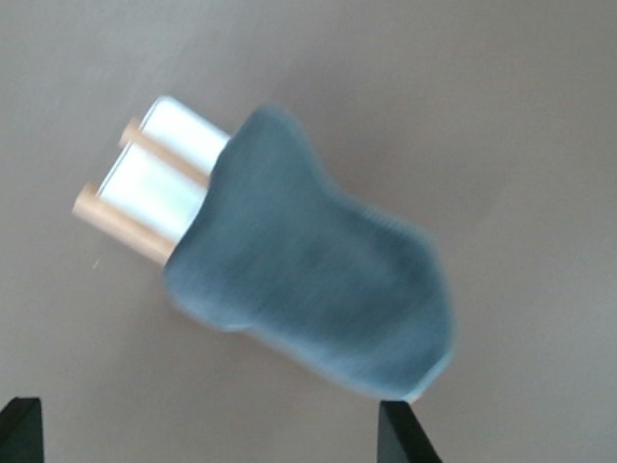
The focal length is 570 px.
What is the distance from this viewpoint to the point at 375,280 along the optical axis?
0.357 meters

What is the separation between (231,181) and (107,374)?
0.729ft

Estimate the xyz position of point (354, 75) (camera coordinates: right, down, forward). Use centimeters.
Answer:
(3.5, -12.2, 44.3)

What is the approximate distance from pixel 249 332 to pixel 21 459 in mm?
336

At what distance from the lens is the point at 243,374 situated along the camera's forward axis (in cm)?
47.4

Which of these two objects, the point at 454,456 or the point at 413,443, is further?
the point at 454,456

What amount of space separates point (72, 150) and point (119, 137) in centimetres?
3.7

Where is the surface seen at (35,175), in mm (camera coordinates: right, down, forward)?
(-206, -42, 409)

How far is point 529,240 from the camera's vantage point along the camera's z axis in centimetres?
50.2

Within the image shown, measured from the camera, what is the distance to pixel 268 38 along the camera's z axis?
0.424 metres

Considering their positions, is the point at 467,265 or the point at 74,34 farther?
the point at 467,265

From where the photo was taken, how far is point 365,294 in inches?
13.94

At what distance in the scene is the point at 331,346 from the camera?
1.150 ft

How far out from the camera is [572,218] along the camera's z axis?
506mm

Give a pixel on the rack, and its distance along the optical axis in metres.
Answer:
(144,191), 0.424 metres

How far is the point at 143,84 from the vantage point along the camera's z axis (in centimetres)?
41.2

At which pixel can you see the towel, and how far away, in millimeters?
[319,280], 344 millimeters

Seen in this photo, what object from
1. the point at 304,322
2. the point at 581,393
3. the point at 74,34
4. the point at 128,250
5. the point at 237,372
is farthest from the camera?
the point at 581,393

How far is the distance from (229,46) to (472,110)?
20.1 centimetres
